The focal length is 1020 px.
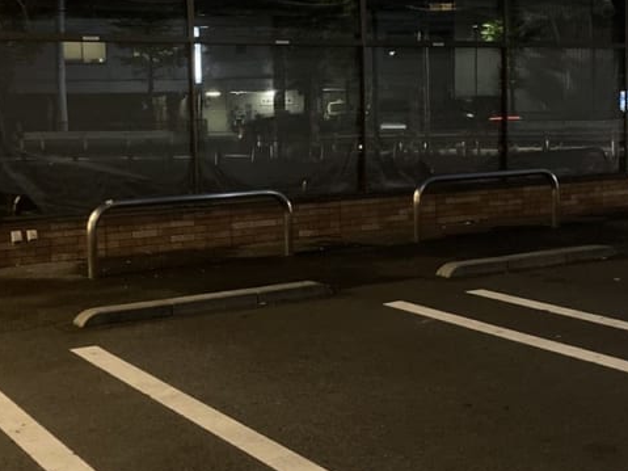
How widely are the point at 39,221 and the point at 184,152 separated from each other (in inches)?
64.3

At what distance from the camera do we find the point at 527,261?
9.66 m

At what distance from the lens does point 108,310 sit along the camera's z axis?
7.72 metres

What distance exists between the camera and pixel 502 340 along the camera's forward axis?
6969mm

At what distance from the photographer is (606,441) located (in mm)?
4921

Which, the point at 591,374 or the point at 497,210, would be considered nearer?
the point at 591,374

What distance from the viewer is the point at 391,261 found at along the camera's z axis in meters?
9.93

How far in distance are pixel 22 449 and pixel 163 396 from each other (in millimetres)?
991

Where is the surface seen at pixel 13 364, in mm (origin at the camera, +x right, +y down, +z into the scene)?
(-1912, 816, 6673)

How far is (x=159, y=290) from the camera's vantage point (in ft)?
28.4

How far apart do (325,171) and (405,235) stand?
115 centimetres

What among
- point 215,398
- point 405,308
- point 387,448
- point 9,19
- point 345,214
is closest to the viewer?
point 387,448

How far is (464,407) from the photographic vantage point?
5.55m

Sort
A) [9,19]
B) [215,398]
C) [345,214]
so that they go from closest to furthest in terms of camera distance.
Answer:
[215,398]
[9,19]
[345,214]

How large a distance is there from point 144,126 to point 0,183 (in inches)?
60.1

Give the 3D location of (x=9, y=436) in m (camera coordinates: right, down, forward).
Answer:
(-1.54, 1.01, 5.32)

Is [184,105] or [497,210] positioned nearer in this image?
[184,105]

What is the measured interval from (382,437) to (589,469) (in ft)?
3.44

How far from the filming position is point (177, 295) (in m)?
8.42

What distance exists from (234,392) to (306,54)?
595 cm

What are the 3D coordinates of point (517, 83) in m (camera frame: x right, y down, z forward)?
(2.54, -1.90, 12.53)

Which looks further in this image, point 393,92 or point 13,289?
point 393,92

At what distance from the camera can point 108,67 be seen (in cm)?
1002
